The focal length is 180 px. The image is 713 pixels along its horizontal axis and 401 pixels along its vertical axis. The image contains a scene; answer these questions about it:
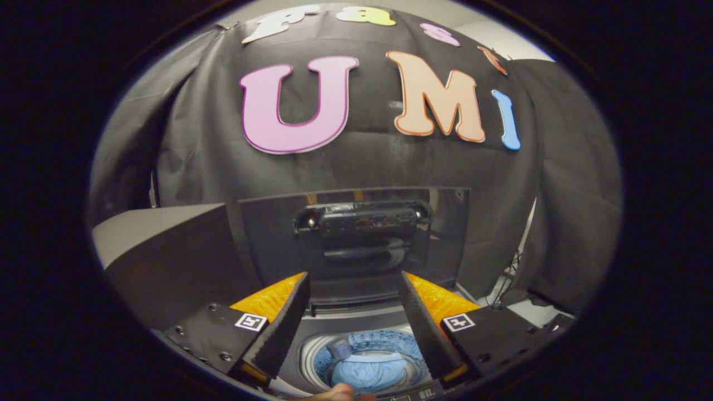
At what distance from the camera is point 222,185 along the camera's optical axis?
38.6 centimetres

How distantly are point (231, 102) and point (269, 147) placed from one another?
0.711 ft

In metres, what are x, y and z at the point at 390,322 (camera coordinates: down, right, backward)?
(0.240, 0.053, -0.269)

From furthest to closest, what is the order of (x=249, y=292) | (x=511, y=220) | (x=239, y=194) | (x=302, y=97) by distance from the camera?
(x=511, y=220) → (x=239, y=194) → (x=302, y=97) → (x=249, y=292)

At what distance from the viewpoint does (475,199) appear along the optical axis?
503mm

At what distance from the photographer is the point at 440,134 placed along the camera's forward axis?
1.376 ft

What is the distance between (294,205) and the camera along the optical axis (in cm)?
23.9

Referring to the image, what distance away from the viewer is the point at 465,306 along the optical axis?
0.082 metres

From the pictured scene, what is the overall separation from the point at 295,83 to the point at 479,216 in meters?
0.716

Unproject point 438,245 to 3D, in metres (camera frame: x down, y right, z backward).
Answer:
(0.074, 0.131, -0.286)

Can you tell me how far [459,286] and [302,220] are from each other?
330mm

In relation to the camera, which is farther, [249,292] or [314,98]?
[314,98]

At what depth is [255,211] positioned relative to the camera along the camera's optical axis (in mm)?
233

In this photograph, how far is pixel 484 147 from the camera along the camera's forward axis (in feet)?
1.477

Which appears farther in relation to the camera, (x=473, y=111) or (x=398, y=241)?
(x=473, y=111)

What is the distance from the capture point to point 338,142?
39.9 centimetres

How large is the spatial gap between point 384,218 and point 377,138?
25.4 centimetres

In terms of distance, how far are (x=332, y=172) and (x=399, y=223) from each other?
237 mm

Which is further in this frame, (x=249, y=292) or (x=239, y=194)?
(x=239, y=194)

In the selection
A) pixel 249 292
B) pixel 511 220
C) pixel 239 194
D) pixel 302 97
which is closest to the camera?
pixel 249 292

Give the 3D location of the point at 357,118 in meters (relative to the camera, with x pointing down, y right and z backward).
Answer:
(-0.240, -0.010, -0.383)

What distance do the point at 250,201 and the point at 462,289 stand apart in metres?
0.417

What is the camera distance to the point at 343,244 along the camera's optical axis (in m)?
0.260
